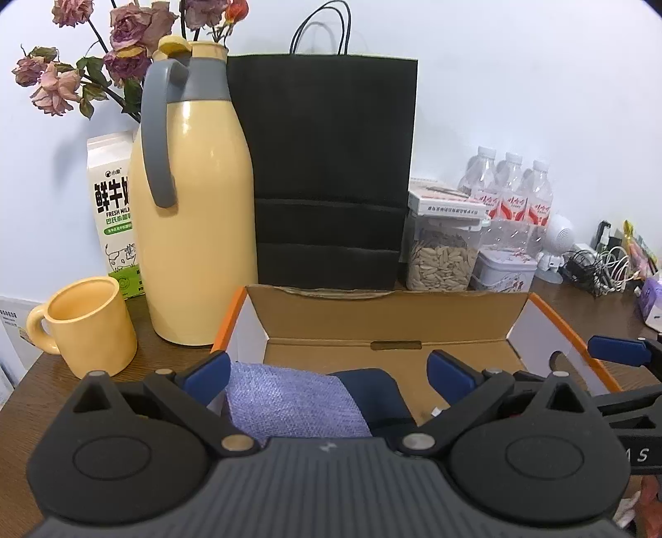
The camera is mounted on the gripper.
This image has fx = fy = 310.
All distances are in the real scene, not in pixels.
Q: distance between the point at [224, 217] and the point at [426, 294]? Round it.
21 cm
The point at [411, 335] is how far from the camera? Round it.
33 cm
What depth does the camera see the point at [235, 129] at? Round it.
27 cm
